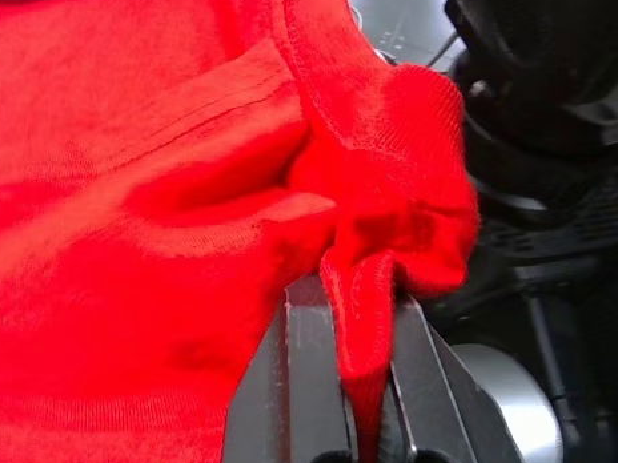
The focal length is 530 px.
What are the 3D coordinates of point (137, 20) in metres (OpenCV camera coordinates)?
(-0.054, -0.067, 0.165)

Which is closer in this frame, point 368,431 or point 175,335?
point 368,431

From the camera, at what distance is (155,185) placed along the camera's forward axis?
10.3 centimetres

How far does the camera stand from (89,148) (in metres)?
0.13

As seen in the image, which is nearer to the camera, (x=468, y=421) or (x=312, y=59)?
(x=468, y=421)

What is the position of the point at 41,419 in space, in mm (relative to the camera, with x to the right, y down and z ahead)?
(-49, 35, 93)

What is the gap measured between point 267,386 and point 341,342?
1.2 cm

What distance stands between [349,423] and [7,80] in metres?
0.14

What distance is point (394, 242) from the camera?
0.08m

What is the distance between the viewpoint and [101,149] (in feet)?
0.41

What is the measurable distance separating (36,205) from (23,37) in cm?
7.9

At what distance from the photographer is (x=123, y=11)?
0.17 metres

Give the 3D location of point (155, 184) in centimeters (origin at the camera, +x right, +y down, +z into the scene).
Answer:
(-3.1, -0.9, 10.3)

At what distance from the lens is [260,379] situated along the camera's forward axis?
2.64 inches

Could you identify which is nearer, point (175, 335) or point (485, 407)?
point (485, 407)

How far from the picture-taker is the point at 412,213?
84 mm

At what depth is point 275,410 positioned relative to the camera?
64 millimetres

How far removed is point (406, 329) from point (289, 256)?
2.7cm

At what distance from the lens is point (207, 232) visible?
0.10m

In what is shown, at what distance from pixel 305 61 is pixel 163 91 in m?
0.05

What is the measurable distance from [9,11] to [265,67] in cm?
10.8
